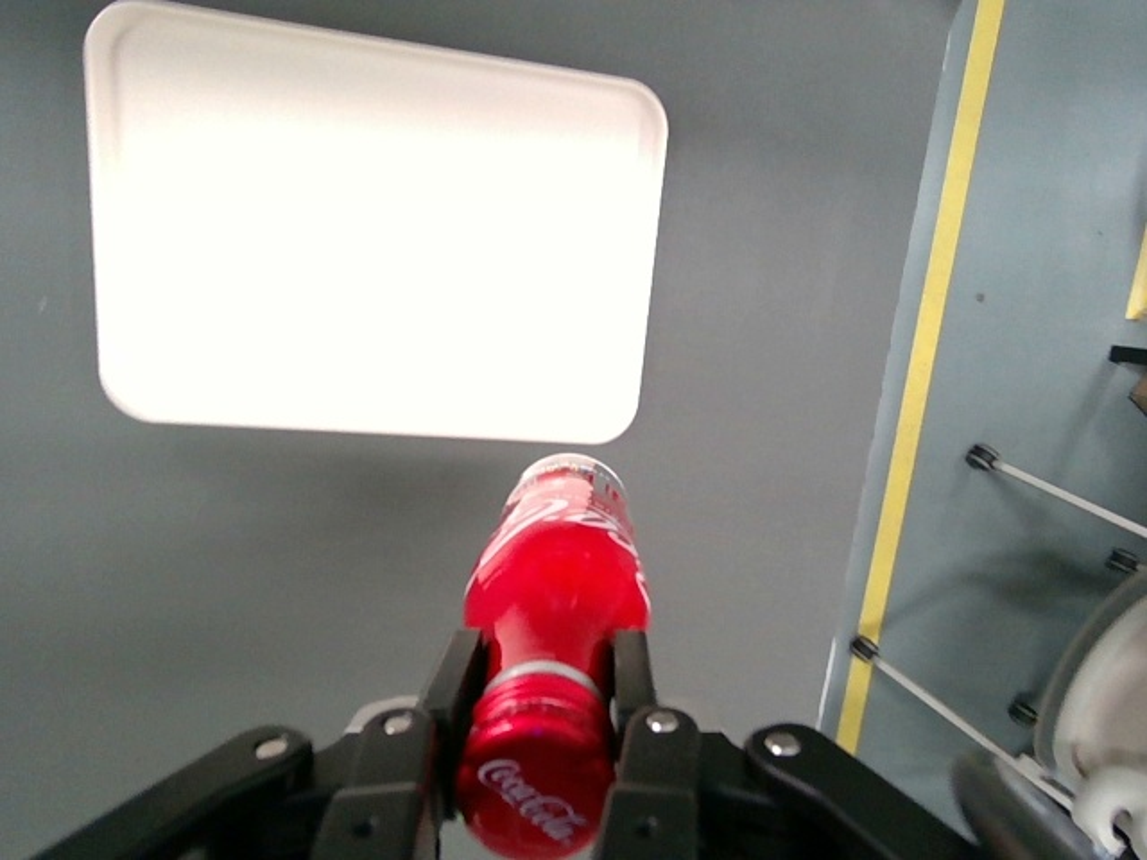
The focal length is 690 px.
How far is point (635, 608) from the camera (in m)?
0.164
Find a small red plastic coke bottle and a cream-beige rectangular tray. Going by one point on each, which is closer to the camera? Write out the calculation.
Small red plastic coke bottle: pixel (556, 586), depth ≈ 15.7 cm
Cream-beige rectangular tray: pixel (361, 233), depth ≈ 47.9 cm
Comparison: 15.7 < 47.9
Closer: small red plastic coke bottle
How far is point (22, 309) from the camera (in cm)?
44.8
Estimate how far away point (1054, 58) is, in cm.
159.7
